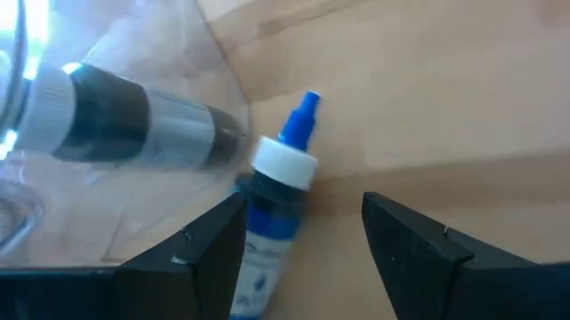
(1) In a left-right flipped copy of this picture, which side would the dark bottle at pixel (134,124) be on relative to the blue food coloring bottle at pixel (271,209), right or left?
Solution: right
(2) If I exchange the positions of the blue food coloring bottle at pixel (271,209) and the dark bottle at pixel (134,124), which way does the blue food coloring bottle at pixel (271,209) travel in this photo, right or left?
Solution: left
